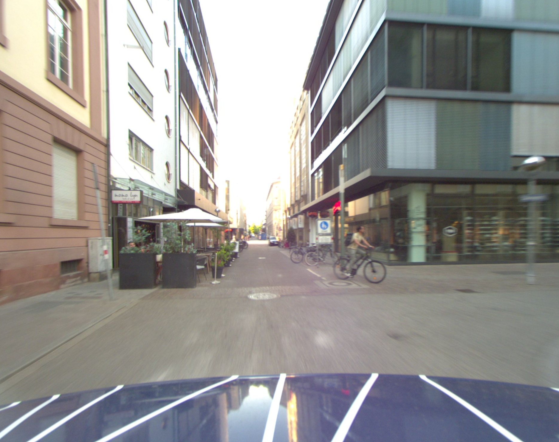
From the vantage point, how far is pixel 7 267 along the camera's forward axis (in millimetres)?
5851

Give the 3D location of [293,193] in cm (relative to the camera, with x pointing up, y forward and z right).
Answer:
(431, 4356, 233)

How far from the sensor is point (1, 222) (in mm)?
5752

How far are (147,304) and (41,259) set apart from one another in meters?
2.97

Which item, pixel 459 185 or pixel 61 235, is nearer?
pixel 61 235

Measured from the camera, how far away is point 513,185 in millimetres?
12506

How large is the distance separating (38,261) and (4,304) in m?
1.20

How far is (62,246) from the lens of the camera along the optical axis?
24.9ft

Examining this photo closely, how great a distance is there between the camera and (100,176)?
9.61m

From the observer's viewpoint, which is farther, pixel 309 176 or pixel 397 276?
pixel 309 176

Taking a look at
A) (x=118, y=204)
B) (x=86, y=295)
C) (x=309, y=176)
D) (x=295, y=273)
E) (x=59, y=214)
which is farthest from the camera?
(x=309, y=176)

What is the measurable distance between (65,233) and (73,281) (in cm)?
140

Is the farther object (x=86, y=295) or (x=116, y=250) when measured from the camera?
(x=116, y=250)

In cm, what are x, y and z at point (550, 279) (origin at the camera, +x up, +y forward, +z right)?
(-204, 916, 942)

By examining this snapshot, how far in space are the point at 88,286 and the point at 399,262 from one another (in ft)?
40.7

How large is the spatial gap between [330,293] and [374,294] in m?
1.20

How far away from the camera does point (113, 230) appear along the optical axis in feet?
37.2

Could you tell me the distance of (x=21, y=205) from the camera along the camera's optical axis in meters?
6.34

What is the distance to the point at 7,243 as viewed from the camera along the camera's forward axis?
5.93m

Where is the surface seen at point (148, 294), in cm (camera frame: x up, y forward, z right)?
(-203, 740, -359)

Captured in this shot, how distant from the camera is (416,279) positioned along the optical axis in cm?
938

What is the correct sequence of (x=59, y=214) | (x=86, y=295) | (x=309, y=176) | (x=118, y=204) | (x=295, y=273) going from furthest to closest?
(x=309, y=176), (x=295, y=273), (x=118, y=204), (x=59, y=214), (x=86, y=295)

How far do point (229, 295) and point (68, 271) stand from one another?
498 centimetres
